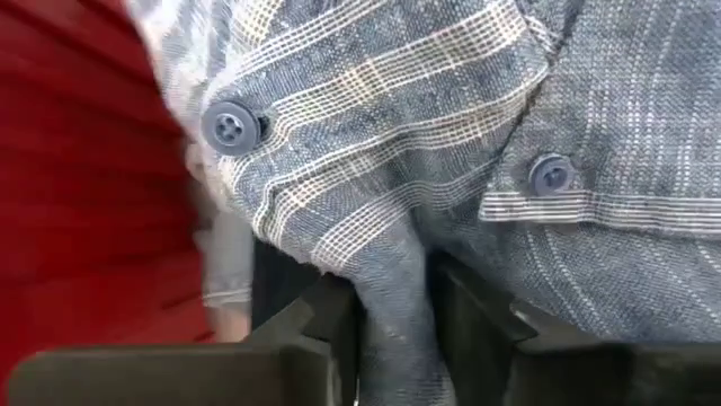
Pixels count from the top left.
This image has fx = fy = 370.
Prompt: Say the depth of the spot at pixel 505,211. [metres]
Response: 0.090 m

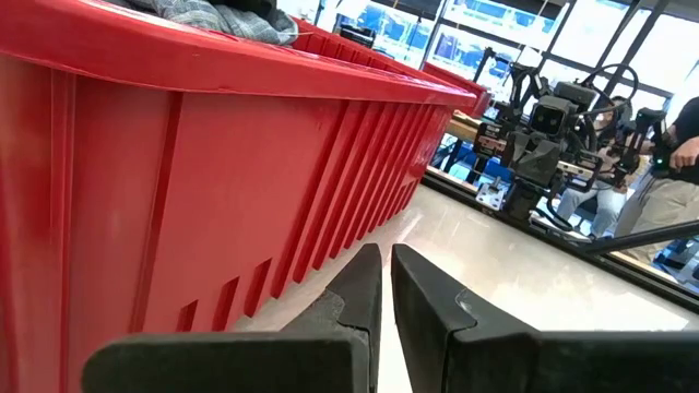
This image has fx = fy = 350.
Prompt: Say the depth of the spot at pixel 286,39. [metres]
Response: 0.363 m

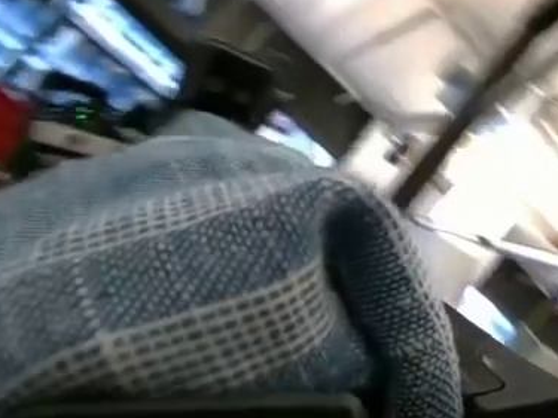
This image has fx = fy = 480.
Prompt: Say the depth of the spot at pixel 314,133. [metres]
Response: 4.527 m

